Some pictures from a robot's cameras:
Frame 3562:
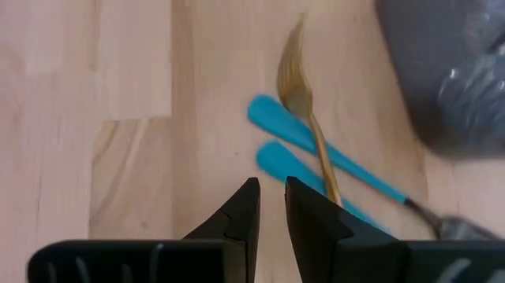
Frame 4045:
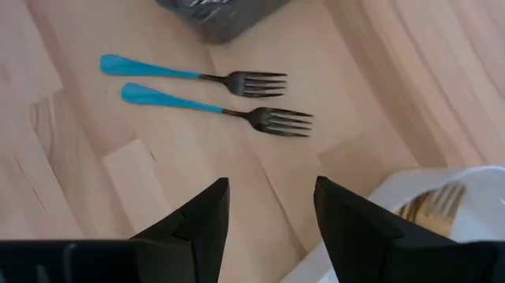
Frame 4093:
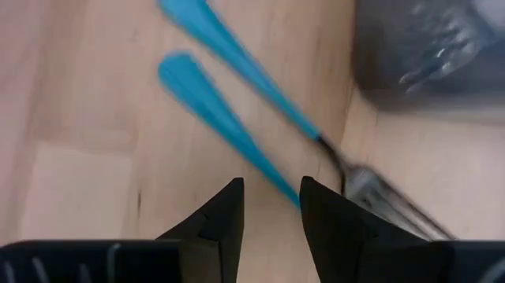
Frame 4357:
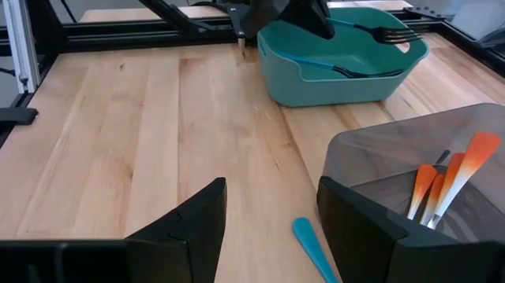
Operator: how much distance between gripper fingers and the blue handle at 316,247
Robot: roughly 14.5 centimetres
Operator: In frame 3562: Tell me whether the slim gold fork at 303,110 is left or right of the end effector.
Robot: right
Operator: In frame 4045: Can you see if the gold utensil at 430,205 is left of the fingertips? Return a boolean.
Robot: false
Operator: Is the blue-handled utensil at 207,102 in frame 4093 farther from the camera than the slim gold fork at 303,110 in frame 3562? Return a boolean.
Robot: false
